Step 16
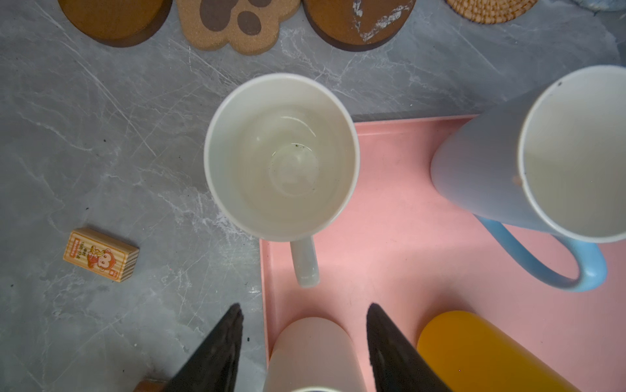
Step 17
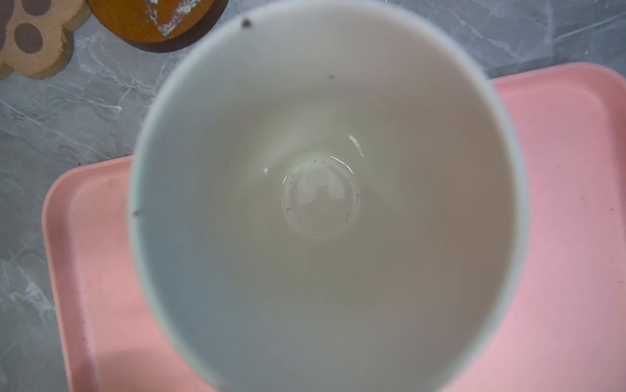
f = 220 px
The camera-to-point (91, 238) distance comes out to 6.5 in.
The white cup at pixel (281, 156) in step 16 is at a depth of 8.3 in.
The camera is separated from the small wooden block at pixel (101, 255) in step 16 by 8.3 in.
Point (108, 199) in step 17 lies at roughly 6.4 in from the camera.
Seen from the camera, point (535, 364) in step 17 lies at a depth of 5.5 in.
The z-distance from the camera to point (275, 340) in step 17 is 2.5 in.
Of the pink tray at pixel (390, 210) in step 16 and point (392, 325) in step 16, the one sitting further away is the pink tray at pixel (390, 210) in step 16.
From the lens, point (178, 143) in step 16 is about 8.7 in away.
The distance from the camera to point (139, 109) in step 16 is 8.7 in.
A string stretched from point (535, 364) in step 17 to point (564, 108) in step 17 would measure 5.9 in.
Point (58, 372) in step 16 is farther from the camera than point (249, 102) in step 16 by 4.1 in.
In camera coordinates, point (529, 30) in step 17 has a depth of 5.5 in.
